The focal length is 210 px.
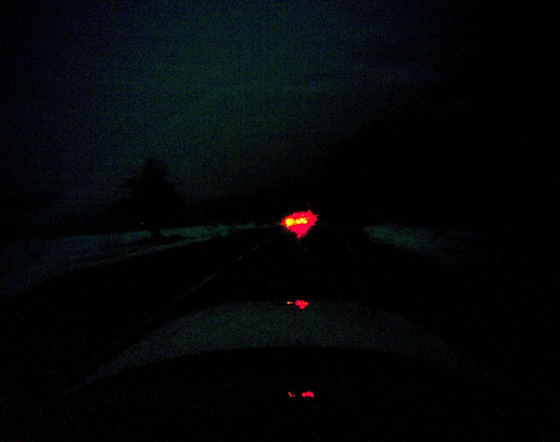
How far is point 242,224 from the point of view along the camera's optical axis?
34327 mm

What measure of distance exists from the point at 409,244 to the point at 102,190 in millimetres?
15231

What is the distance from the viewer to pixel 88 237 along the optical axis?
7625mm

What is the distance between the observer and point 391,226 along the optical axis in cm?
2386

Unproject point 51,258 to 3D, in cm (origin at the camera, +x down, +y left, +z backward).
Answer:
(163, 980, -885)

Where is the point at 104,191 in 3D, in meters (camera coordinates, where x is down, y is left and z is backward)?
(-1.05, 6.73, -7.86)

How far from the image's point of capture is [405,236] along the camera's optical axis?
1407 cm

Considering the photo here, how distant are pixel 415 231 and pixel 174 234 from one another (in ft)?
70.0

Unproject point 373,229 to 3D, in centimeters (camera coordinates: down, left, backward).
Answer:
(114, -1024, -2399)

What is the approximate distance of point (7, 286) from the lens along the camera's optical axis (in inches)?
176

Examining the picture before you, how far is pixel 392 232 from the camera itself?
59.3 ft

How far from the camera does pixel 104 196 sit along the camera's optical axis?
7.90m

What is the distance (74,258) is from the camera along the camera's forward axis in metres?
9.10

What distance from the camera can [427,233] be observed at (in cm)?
1409
